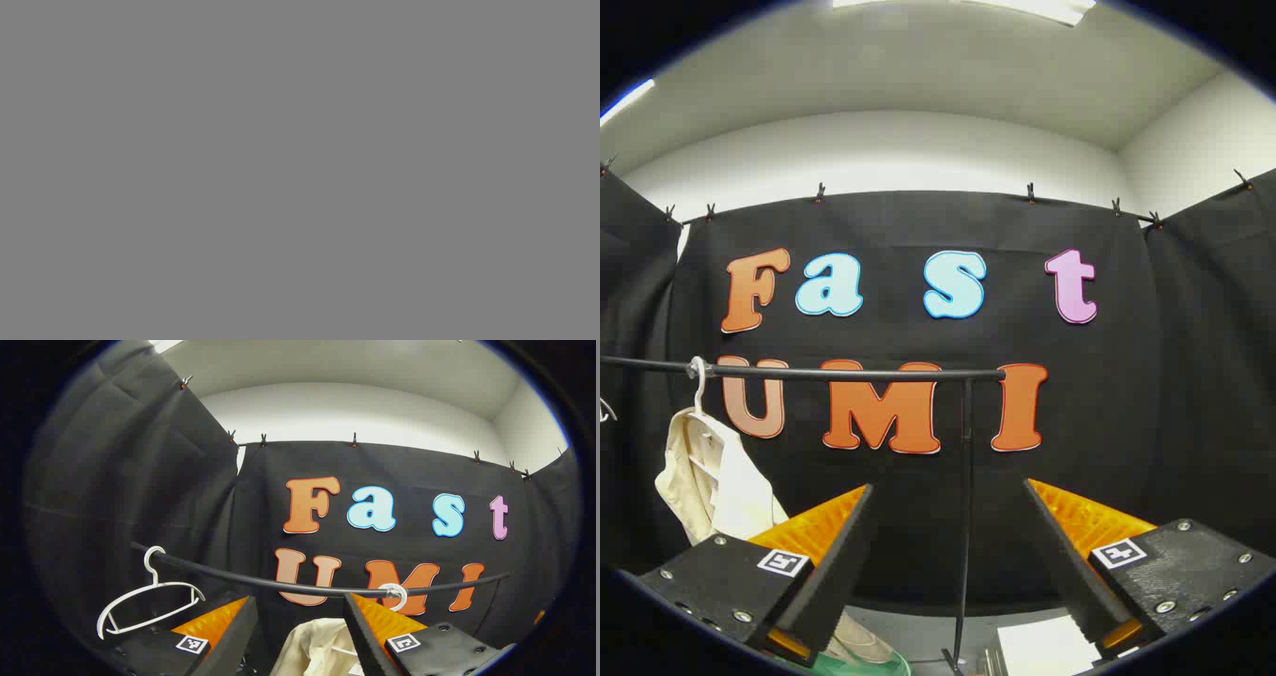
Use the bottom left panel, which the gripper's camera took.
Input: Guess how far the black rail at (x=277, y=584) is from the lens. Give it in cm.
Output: About 24.9 cm from the camera.
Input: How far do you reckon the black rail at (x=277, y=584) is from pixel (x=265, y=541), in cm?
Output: I get 69.3 cm.
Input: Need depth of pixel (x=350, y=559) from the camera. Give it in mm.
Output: I'd say 766 mm.
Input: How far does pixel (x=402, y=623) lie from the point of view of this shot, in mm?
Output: About 82 mm from the camera.
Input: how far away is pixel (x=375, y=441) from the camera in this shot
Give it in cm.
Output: About 101.0 cm.
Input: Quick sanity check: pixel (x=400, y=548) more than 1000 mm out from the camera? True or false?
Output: false
